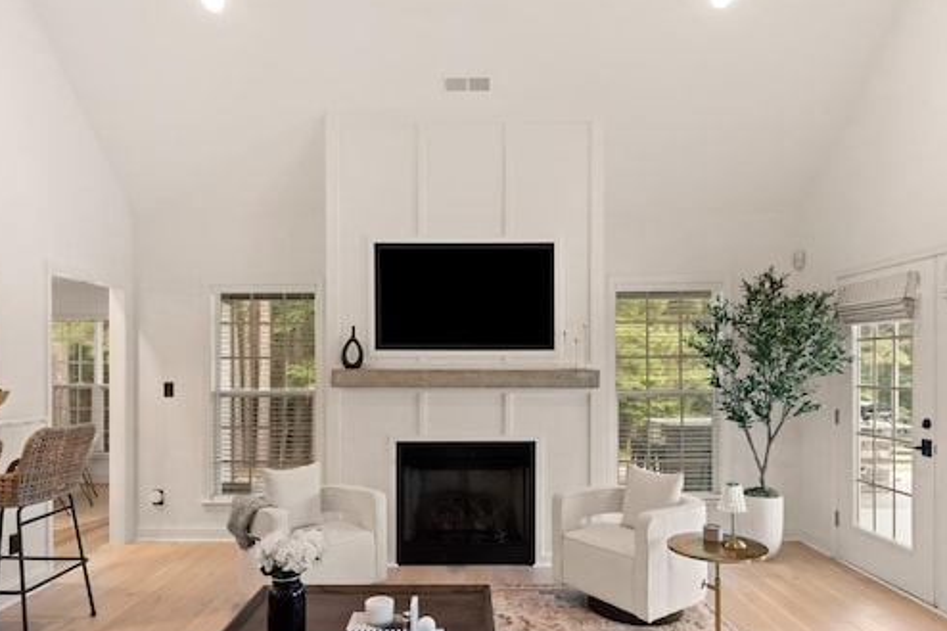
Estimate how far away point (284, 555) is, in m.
2.389
